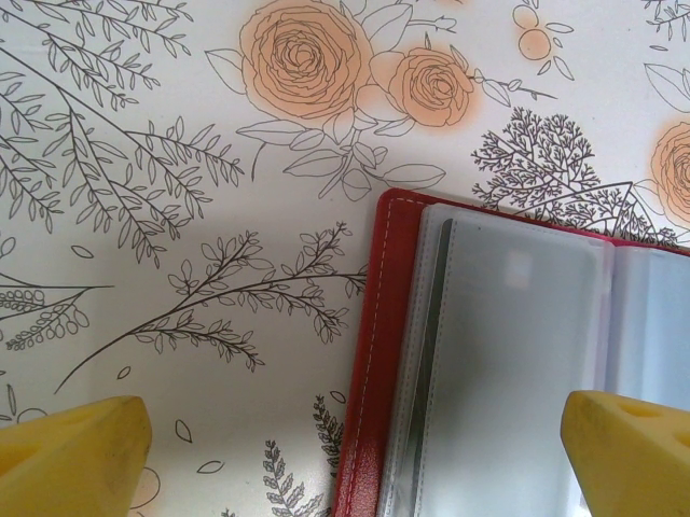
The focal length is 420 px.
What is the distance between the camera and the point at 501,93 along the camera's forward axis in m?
0.140

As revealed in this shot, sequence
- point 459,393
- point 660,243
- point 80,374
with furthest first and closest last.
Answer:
point 660,243 → point 459,393 → point 80,374

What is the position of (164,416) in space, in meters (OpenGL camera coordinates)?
(-0.049, -0.042, -0.112)

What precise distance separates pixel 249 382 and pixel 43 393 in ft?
0.169

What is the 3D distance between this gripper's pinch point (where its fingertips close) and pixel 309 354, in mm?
31

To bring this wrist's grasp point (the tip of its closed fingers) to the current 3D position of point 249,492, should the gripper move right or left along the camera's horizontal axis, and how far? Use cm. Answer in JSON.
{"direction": "left", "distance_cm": 2.9}

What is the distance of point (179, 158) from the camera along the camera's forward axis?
117mm

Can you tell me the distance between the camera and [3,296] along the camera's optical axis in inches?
4.18

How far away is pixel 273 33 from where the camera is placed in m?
0.126

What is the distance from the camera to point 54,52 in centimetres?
11.3

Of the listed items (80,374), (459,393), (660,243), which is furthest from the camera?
(660,243)

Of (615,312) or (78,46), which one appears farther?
(615,312)

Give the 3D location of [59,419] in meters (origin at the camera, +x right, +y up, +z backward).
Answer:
(-0.055, -0.030, -0.079)

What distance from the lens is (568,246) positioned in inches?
5.16

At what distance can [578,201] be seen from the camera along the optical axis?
0.469 feet

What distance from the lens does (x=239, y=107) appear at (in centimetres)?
12.2

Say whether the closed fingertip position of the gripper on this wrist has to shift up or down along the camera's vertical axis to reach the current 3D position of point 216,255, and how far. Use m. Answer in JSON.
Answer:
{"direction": "up", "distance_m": 0.035}

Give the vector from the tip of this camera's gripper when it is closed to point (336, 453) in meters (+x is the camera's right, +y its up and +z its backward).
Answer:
(-0.005, -0.022, -0.027)

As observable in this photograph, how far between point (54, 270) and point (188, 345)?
0.039 metres

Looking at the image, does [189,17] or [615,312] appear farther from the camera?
[615,312]

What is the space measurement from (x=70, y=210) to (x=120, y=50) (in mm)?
47

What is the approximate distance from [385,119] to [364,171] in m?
0.019

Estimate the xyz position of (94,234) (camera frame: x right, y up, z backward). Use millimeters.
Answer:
(-68, 7, -112)

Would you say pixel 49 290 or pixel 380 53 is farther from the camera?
pixel 380 53

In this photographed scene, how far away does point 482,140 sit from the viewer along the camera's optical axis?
13.7cm

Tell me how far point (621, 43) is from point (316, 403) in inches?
6.51

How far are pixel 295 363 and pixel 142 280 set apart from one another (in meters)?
0.048
